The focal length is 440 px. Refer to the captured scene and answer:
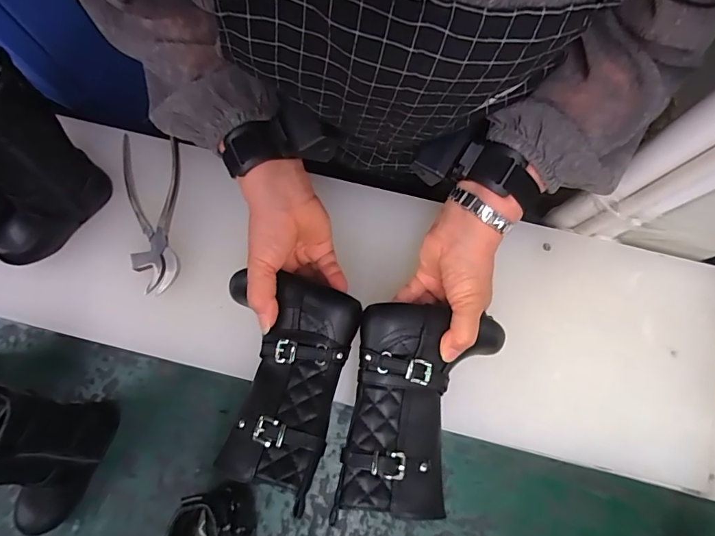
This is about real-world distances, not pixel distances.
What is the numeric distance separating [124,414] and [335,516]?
0.27 metres

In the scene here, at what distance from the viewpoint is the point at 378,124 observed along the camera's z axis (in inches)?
12.70

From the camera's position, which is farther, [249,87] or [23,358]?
[23,358]

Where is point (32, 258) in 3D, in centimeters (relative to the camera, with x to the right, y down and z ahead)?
(-35.5, -1.1, 48.1)

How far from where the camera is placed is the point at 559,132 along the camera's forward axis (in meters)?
0.33

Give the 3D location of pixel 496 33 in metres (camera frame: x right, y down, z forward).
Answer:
(0.070, -0.118, 0.220)

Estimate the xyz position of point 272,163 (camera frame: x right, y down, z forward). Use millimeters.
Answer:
(-70, -86, 362)

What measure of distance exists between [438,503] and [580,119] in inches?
12.24

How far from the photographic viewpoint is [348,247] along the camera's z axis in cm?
50.1

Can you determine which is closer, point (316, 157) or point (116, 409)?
point (316, 157)

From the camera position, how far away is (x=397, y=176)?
0.59 meters

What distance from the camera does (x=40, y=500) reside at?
0.45 m

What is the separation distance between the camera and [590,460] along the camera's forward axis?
0.45m

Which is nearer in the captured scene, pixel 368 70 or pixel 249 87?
pixel 368 70

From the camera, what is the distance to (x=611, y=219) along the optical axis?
0.46 metres

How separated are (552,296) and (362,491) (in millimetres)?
295

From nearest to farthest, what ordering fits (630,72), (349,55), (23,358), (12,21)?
(349,55) → (630,72) → (12,21) → (23,358)

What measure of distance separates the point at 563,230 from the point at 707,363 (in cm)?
19.9

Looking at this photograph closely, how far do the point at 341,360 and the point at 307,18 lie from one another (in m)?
0.25

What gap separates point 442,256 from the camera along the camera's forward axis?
0.37m

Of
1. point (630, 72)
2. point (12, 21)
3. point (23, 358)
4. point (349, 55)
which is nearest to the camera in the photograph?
point (349, 55)

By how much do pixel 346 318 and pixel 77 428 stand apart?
0.30 meters

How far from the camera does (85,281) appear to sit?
19.90 inches
